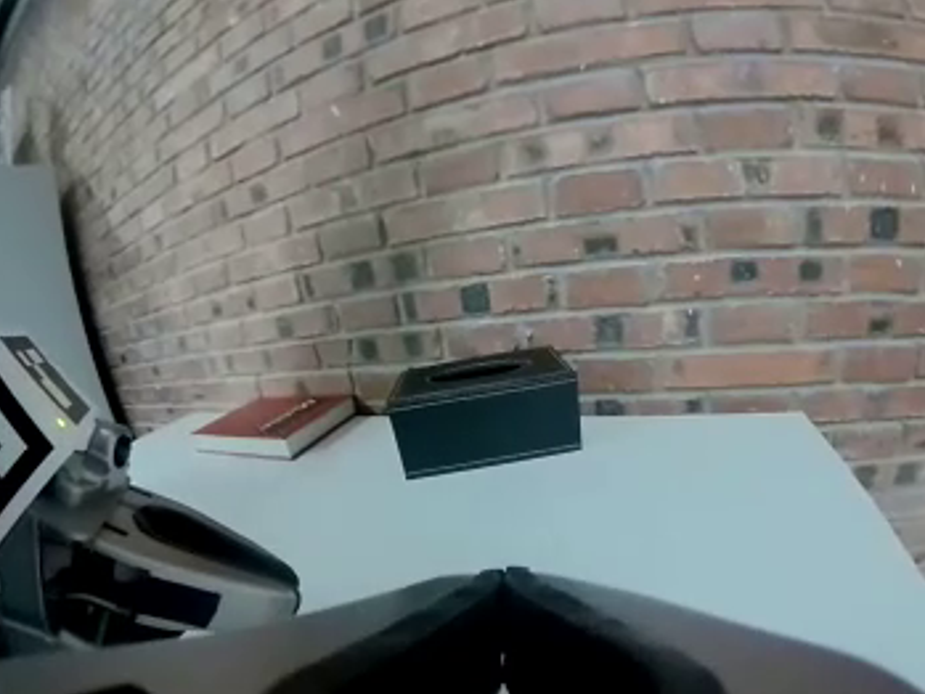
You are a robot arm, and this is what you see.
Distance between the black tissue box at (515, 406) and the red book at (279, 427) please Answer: 15 in
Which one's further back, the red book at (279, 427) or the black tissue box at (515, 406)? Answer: the red book
